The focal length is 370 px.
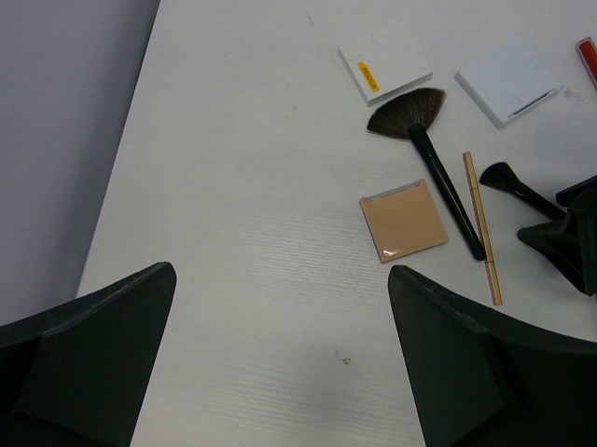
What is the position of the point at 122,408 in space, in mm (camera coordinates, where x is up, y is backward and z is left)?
(-53, -106, 51)

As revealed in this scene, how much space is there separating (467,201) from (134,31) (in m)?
0.44

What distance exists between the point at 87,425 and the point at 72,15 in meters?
0.42

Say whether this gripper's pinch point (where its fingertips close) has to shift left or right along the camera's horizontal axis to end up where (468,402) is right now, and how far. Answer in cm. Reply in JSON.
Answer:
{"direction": "right", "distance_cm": 4.5}

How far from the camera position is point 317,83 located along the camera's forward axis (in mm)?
402

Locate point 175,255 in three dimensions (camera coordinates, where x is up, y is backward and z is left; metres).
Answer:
(-0.026, -0.376, 0.122)

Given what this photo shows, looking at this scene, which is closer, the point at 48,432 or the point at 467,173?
the point at 48,432

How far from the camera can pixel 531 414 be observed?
62 mm

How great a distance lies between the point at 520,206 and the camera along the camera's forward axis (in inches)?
13.81

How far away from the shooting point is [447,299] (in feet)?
0.34

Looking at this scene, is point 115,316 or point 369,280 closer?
point 115,316

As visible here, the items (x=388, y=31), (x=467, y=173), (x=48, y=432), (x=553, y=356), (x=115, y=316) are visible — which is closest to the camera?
(x=553, y=356)

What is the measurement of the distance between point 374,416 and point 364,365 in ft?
0.15

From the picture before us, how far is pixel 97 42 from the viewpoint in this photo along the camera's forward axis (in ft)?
1.31

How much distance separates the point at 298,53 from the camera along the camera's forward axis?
0.41 m

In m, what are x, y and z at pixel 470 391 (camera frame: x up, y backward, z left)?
(-0.036, -0.081, -0.039)

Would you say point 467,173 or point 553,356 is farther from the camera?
point 467,173

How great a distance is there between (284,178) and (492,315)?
1.007 feet

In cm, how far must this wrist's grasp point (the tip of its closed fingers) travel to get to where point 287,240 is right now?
21.8

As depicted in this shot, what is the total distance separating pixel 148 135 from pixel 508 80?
0.39 metres

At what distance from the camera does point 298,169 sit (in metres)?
0.38

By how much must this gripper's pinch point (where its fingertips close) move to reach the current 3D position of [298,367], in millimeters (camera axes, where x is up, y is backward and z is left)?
(-111, -190, -10)

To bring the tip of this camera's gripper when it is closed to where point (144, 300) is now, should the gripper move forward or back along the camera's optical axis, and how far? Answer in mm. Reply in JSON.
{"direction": "back", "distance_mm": 28}

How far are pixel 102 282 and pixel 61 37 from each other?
0.25 metres

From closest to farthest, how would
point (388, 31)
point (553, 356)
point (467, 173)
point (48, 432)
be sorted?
point (553, 356) < point (48, 432) < point (467, 173) < point (388, 31)

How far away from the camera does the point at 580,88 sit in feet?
1.22

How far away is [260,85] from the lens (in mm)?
409
